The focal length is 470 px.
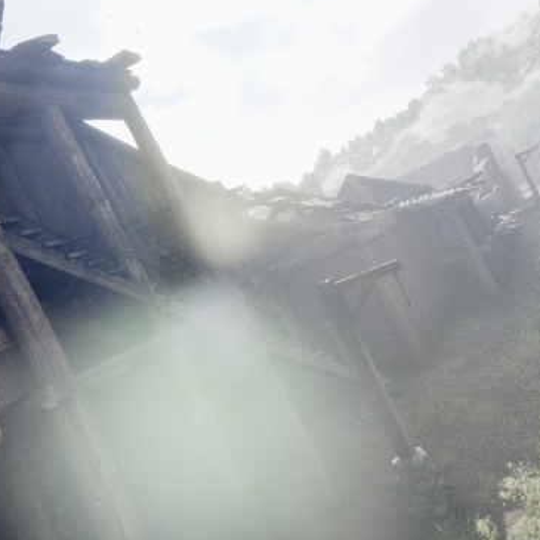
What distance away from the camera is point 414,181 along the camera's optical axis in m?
62.2

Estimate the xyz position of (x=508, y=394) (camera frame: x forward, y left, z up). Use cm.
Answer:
(1293, -602, -319)

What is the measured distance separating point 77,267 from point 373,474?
27.6 feet

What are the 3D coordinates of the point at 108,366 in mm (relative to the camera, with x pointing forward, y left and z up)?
(7190, 2555, -1508)

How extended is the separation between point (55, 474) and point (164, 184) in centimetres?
614

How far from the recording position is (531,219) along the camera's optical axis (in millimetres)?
35581

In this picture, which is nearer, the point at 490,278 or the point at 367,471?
the point at 367,471

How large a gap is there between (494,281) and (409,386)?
361 inches

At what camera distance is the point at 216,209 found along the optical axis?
50.0 ft

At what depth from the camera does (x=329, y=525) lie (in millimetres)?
10064

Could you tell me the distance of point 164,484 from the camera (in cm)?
960

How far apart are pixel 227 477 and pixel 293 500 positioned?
374 centimetres

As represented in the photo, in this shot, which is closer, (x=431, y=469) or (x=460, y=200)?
(x=431, y=469)

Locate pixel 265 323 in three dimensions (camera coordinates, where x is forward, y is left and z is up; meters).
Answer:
(14.78, 0.21, -1.65)

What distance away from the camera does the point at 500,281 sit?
2191 centimetres

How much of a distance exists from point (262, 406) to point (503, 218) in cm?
2286

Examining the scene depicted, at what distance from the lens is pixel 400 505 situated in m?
9.90

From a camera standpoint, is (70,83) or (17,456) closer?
(17,456)

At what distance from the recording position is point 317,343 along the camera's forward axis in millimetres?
18938

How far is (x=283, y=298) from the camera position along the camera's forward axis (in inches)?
627

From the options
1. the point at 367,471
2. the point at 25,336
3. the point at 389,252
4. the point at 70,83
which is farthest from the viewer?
the point at 389,252

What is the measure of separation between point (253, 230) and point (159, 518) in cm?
1220

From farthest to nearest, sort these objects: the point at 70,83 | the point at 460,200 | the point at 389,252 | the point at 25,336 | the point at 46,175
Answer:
1. the point at 460,200
2. the point at 389,252
3. the point at 46,175
4. the point at 70,83
5. the point at 25,336
